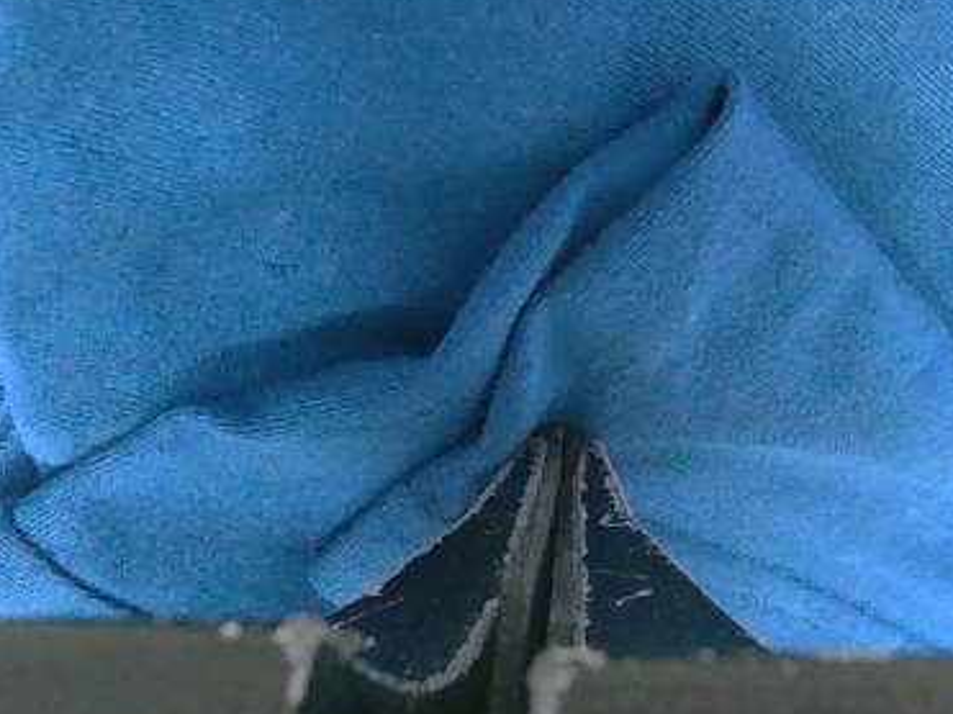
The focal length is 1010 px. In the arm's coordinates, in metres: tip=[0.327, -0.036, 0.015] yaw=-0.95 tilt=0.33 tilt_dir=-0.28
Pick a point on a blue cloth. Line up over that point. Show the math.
Blue cloth: pixel (360, 98)
Where the gripper would land: (565, 457)
Error right in the image ≈ -0.022 m
Error up in the image ≈ 0.061 m
Image right, in the arm's axes = (cos(yaw), sin(yaw)) = (cos(-0.95), sin(-0.95)) = (0.582, -0.813)
Image up, in the arm's axes = (-sin(yaw), cos(yaw)) = (0.813, 0.582)
Move = error right × image right + error up × image up = -0.022 × (0.582, -0.813) + 0.061 × (0.813, 0.582) = (0.037, 0.053) m
New position = tip + move = (0.327, -0.036) + (0.037, 0.053) = (0.364, 0.017) m
Distance to move = √(0.037² + 0.053²) = 0.065 m
Lined up already (within 0.02 m)? 0.065 ≥ 0.02, so no
